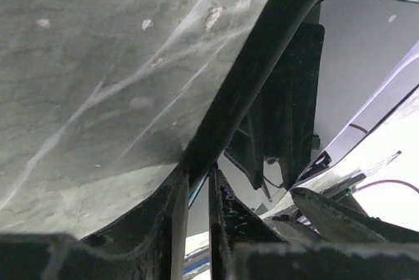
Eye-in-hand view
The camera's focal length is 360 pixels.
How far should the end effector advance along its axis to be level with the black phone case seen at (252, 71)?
~0.6 cm.

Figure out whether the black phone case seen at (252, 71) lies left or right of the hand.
Right.

